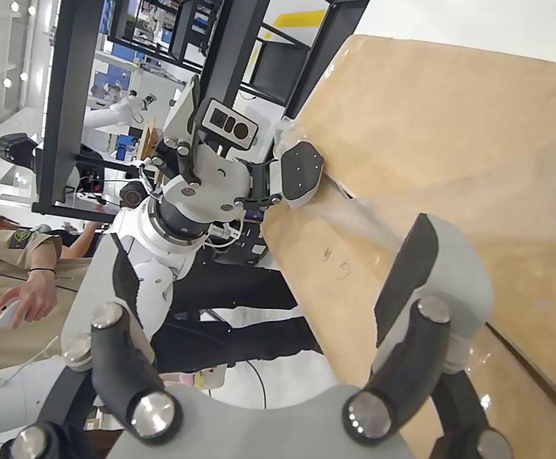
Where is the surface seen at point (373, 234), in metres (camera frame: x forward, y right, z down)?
(0.224, 0.071, 0.006)

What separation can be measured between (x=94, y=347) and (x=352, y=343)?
0.191m

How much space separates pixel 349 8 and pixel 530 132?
3.078 ft

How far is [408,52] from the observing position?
21.4 cm

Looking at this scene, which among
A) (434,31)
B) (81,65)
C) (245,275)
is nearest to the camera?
(434,31)

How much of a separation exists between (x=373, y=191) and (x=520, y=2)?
0.977 ft

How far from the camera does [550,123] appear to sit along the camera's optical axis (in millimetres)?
138

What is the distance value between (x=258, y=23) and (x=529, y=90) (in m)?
0.589

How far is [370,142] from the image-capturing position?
23.4 cm

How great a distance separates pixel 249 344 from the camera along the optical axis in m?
0.883

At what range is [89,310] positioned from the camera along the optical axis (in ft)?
0.269

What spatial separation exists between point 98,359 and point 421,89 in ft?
0.777

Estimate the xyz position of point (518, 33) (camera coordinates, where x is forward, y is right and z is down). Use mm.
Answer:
(281, 259, -208)

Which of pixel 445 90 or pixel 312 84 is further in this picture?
pixel 312 84

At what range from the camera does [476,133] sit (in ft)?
0.556

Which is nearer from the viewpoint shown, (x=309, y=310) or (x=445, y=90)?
(x=445, y=90)

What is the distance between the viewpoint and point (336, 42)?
2.895 ft

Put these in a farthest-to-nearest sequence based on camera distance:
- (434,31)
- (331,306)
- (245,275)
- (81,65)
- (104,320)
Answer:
1. (245,275)
2. (81,65)
3. (434,31)
4. (331,306)
5. (104,320)

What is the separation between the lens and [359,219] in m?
0.235

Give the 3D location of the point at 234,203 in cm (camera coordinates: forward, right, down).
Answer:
(26.7, -4.2, -2.1)

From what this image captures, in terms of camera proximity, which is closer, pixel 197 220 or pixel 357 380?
pixel 357 380

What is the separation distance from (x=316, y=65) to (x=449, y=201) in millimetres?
969

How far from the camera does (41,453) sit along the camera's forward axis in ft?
0.200
